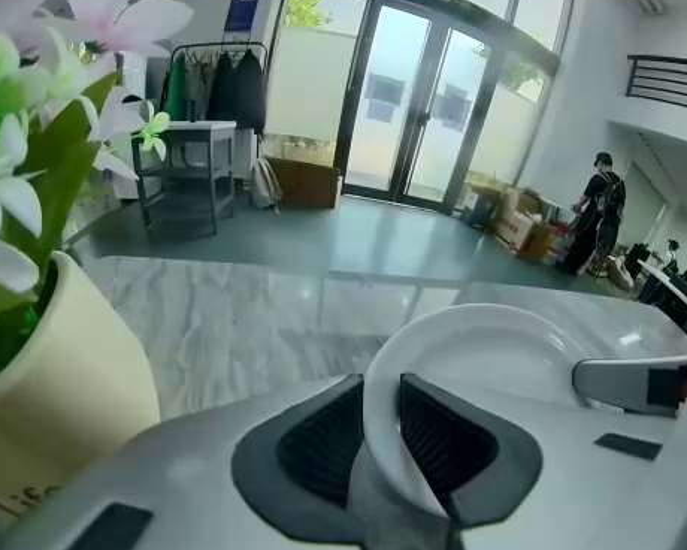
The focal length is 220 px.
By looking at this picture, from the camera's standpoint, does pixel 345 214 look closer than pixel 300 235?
No

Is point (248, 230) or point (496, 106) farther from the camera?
point (496, 106)

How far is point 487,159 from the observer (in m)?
2.400

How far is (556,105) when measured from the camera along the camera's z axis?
5.474 feet

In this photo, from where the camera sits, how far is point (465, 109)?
2070 millimetres

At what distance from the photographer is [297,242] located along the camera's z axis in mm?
1680

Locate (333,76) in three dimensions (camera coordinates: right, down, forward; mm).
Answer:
(-180, -2115, 1961)

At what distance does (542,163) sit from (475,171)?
963 mm

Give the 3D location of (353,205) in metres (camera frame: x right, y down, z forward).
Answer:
(0.097, -0.778, 2.461)

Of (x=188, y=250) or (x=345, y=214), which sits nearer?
(x=188, y=250)

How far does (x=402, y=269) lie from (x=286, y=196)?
1444 mm

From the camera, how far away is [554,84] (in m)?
1.604

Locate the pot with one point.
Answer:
(26, 384)

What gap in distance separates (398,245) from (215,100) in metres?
2.115

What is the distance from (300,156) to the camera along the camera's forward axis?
247.1 cm

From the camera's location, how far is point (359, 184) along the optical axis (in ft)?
8.734

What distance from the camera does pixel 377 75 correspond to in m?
1.942

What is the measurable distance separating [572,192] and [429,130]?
2414 mm

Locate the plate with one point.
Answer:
(504, 354)
